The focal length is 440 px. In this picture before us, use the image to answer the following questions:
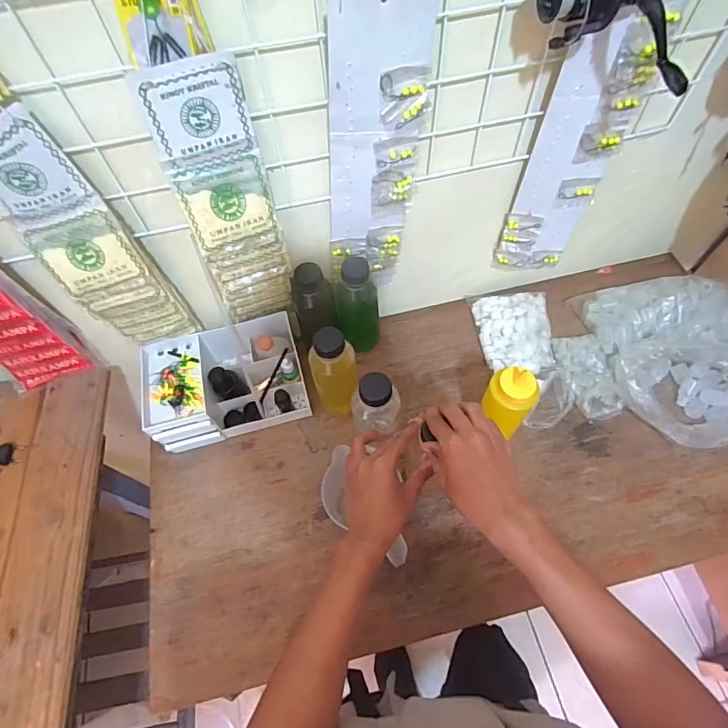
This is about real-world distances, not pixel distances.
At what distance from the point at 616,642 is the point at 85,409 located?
2.229 ft

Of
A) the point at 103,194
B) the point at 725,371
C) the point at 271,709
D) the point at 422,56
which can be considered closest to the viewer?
the point at 271,709

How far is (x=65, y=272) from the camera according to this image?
1.582 ft

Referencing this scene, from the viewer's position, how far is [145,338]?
63.9cm

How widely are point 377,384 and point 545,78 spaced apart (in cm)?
38.5

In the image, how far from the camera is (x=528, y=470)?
65.7cm

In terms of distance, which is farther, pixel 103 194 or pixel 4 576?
pixel 4 576

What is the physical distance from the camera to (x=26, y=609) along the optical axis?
20.54 inches

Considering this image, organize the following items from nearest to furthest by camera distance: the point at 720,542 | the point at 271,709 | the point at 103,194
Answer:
the point at 271,709 → the point at 103,194 → the point at 720,542

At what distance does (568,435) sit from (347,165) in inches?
19.89

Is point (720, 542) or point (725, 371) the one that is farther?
point (725, 371)

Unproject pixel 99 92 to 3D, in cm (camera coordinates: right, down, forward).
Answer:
(-23.2, -23.8, 38.9)

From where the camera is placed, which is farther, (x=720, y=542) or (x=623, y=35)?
(x=720, y=542)

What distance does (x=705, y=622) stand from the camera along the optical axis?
1133 millimetres

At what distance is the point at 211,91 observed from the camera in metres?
0.395

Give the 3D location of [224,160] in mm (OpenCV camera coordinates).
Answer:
(-141, -206, 447)

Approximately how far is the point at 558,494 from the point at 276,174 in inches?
22.64

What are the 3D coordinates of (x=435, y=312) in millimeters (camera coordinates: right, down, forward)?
(129, -93, 801)

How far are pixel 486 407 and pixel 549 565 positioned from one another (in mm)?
225

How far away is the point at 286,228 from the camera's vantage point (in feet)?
1.927

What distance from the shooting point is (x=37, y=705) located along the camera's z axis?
18.76 inches

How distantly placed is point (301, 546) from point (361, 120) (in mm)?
536

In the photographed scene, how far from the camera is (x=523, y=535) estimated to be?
1.274 feet
